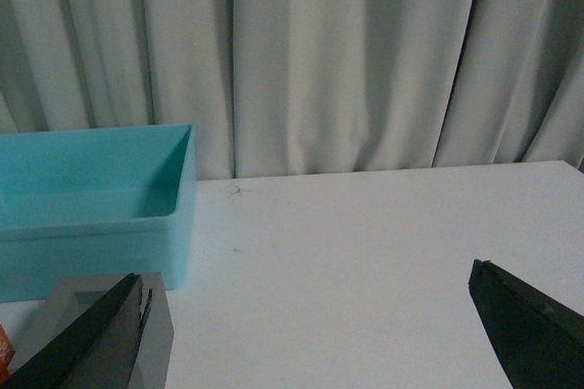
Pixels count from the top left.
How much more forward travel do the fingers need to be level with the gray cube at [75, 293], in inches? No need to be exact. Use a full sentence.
The approach depth from the fingertips to the gray cube at [75, 293] is about 7 in.

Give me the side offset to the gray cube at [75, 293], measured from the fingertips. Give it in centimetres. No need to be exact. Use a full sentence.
Lining my fingers up with the gray cube at [75, 293] takes a sideways move of 16 cm left.

